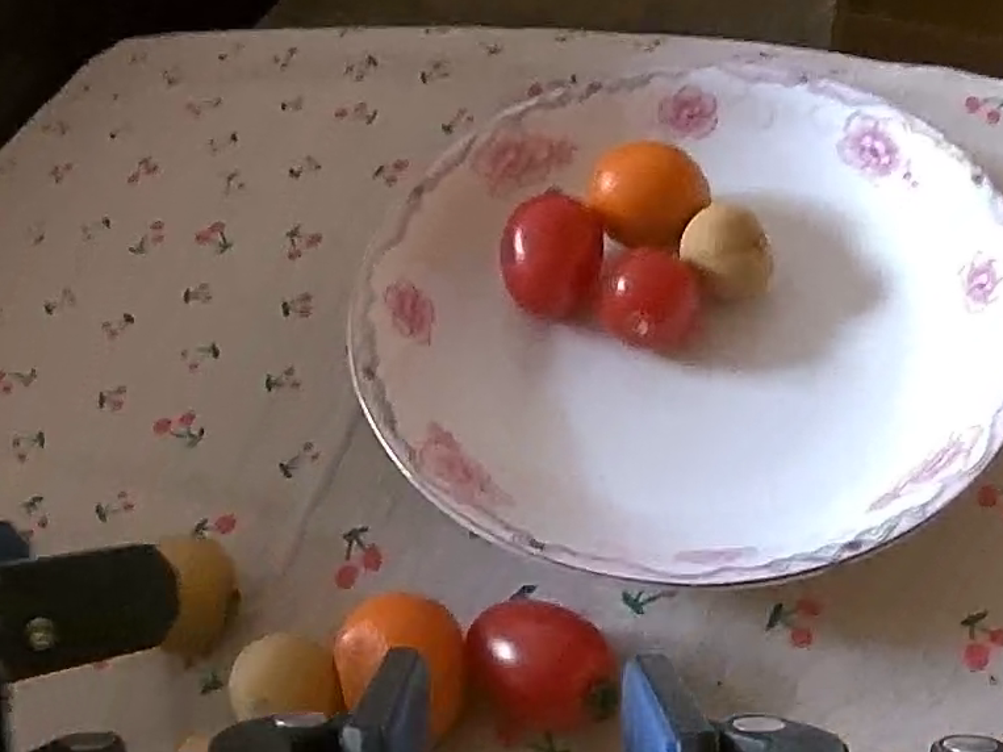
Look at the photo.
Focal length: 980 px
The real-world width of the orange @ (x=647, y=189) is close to 3.3cm.
